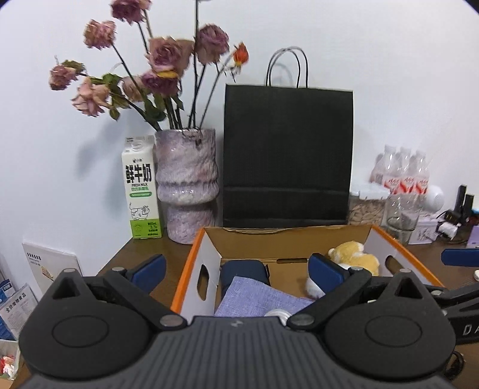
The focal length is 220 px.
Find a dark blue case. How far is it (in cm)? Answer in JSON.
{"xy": [242, 268], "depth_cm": 32.8}
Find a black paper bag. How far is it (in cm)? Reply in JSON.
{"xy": [287, 156], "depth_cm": 40.8}
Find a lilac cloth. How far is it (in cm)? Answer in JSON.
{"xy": [257, 296], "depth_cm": 26.1}
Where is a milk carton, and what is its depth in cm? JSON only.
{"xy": [141, 188], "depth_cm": 45.2}
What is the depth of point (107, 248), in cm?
62.3
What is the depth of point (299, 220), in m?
0.438
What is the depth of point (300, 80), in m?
0.456
